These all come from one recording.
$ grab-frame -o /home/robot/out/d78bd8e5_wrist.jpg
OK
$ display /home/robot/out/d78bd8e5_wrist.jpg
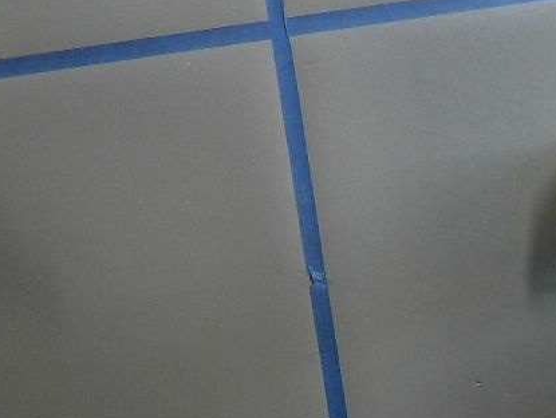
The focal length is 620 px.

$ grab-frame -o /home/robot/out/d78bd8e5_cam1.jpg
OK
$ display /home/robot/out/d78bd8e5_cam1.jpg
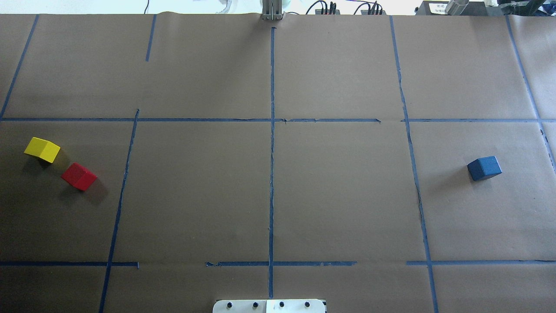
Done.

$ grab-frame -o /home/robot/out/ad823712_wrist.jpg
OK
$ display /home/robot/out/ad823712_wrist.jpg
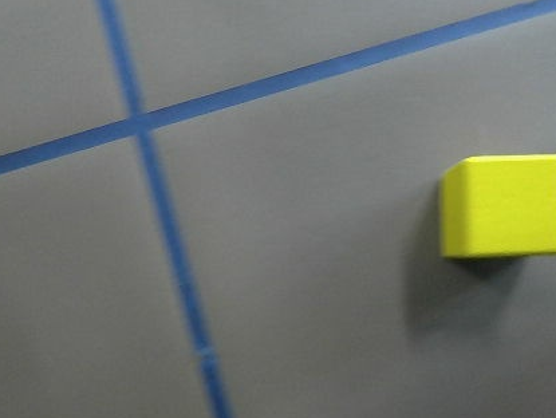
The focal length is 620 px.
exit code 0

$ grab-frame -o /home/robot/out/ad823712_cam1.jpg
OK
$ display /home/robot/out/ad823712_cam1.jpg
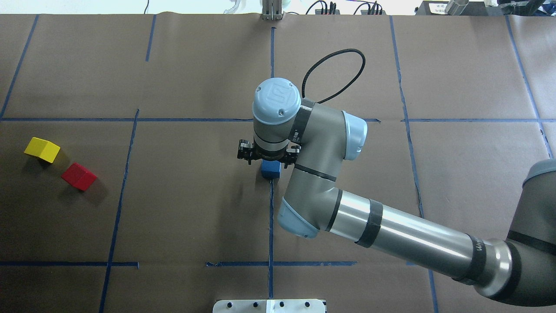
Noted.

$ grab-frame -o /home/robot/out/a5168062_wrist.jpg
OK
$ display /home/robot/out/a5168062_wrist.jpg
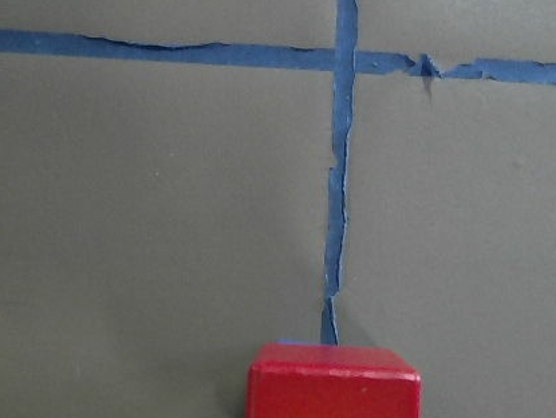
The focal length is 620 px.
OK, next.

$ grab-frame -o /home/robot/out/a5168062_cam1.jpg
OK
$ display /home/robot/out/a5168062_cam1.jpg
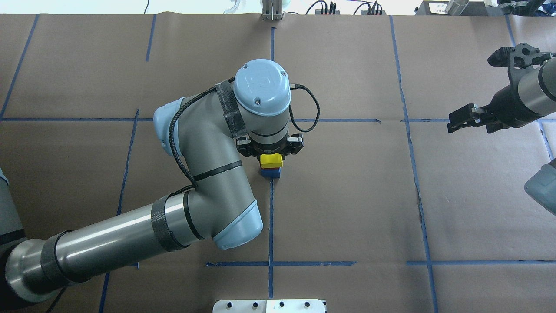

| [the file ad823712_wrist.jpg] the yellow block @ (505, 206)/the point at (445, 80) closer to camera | The yellow block @ (505, 206) |
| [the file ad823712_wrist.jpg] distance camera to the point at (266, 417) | 33.9 cm |
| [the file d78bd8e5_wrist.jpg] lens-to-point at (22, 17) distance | 34.3 cm |
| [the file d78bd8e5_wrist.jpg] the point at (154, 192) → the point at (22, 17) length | 11.4 cm |
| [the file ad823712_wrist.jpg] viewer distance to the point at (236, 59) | 36.4 cm |
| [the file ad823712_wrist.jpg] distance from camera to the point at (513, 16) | 36.6 cm |
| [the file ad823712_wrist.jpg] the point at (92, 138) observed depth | 35.8 cm |
